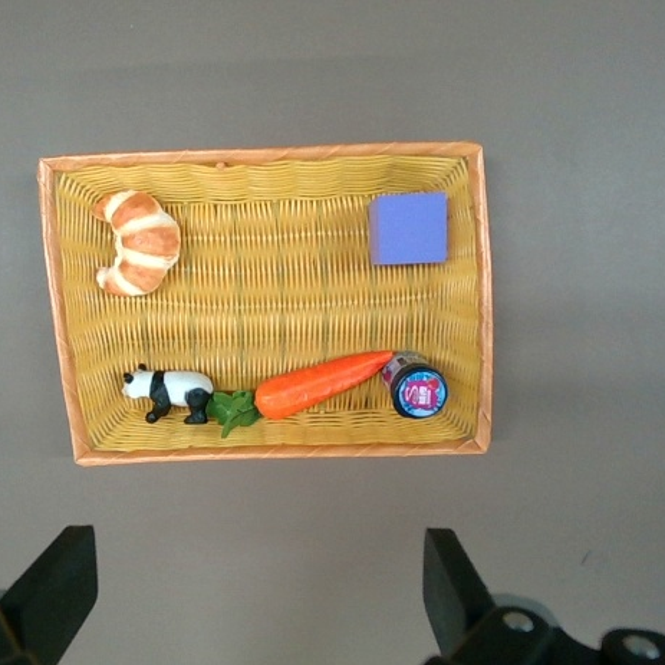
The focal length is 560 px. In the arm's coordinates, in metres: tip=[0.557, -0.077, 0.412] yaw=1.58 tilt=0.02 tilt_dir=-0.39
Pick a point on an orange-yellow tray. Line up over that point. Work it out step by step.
Orange-yellow tray: at (277, 275)
Going straight down, the gripper lands at: (287, 370)
Gap right in the picture ≈ -0.008 m
Gap up in the picture ≈ 0.096 m
Picture right, in the arm's axes = (cos(yaw), sin(yaw)) = (cos(1.58), sin(1.58)) = (-0.009, 1.000)
Picture up, in the arm's axes = (-sin(yaw), cos(yaw)) = (-1.000, -0.009)
Move = gap right × picture right + gap up × picture up = -0.008 × (-0.009, 1.000) + 0.096 × (-1.000, -0.009) = (-0.096, -0.009) m
Target = tip + move = (0.557, -0.077) + (-0.096, -0.009) = (0.461, -0.086) m
Length of the move = √((-0.096)² + (-0.009)²) = 0.096 m
Lined up before moving (within 0.02 m)? 0.096 ≥ 0.02, so no
